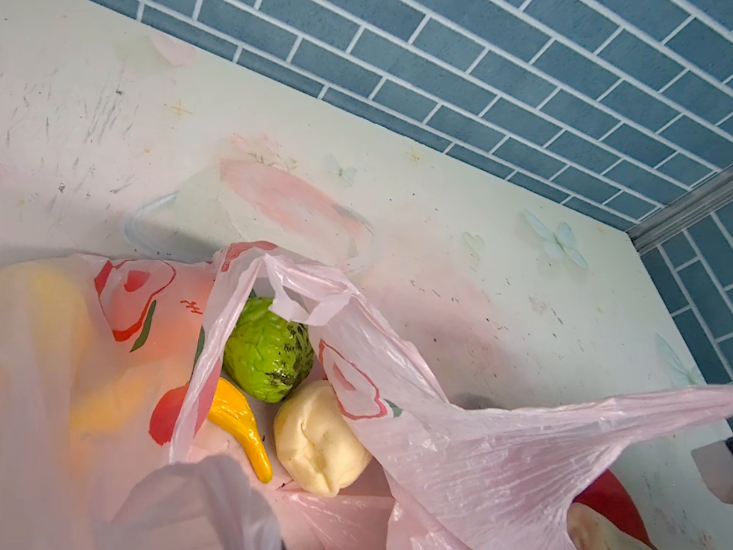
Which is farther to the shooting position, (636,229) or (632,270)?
(636,229)

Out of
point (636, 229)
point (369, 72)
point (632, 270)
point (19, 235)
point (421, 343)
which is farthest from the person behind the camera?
point (636, 229)

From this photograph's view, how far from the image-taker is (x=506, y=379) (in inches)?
21.06

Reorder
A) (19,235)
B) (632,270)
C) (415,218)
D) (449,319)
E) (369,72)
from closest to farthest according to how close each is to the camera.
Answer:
(19,235) → (449,319) → (415,218) → (369,72) → (632,270)

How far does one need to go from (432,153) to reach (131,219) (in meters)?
0.465

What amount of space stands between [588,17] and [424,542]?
0.615 m

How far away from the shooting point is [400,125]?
0.719 metres

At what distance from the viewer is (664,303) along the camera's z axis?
0.921m

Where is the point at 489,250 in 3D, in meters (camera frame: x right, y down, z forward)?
(0.148, -0.027, 0.655)

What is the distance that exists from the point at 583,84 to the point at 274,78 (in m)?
0.416

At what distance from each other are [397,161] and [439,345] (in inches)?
9.94

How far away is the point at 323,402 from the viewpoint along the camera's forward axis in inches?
11.44

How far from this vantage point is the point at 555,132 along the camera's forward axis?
2.567 feet

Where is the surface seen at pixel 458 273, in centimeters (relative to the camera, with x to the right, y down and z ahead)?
(9.9, 0.0, 58.7)

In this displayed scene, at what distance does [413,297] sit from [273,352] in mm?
249

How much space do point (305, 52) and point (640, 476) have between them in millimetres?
585

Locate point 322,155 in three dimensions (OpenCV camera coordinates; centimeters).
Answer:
(-5.7, -13.0, 55.7)

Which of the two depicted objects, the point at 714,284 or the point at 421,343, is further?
the point at 714,284

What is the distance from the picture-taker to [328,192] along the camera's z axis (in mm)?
526

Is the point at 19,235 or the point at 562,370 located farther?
the point at 562,370

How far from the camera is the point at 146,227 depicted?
0.362 metres

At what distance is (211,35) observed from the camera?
556 millimetres

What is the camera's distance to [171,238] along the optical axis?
1.219 feet
